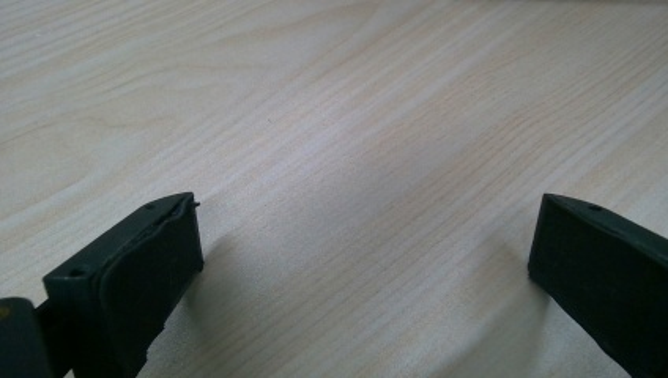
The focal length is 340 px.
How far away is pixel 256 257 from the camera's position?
9.8 cm

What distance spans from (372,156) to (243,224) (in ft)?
0.151

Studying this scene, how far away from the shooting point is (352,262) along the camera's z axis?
0.097 metres

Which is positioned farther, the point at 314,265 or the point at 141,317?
the point at 314,265

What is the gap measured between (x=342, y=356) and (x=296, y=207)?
0.142 ft

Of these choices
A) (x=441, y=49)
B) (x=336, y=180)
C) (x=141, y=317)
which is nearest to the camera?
(x=141, y=317)

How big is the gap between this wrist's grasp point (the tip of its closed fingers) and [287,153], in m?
0.031

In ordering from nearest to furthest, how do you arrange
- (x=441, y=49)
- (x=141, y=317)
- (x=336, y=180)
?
1. (x=141, y=317)
2. (x=336, y=180)
3. (x=441, y=49)

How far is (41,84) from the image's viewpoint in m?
0.127

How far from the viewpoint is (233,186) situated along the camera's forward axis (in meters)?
0.108

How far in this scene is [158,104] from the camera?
12.2cm

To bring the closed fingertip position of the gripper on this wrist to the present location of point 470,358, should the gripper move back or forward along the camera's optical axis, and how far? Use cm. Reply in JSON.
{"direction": "back", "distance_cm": 2.7}

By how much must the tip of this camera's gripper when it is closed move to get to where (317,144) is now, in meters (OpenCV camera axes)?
(-0.016, -0.021, 0.002)

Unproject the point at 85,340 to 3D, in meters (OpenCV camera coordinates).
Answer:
(-0.041, 0.025, 0.056)

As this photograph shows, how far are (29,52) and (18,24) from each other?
0.019m

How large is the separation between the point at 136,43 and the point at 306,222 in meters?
0.104

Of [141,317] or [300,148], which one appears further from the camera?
[300,148]

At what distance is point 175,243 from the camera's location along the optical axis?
0.248 feet

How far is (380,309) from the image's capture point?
9.1 cm

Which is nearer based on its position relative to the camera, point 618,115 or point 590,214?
point 590,214

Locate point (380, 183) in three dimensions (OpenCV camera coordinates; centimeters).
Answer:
(1.5, -0.1, 10.8)

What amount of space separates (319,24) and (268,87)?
38mm

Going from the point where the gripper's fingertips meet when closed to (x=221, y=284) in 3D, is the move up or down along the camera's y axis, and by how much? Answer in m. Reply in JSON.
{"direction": "down", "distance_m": 0.020}

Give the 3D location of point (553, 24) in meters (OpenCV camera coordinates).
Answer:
(0.092, -0.068, 0.140)

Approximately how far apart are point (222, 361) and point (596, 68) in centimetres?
16.2

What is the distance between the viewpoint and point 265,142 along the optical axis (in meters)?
0.115

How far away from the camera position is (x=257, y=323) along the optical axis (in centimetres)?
9.0
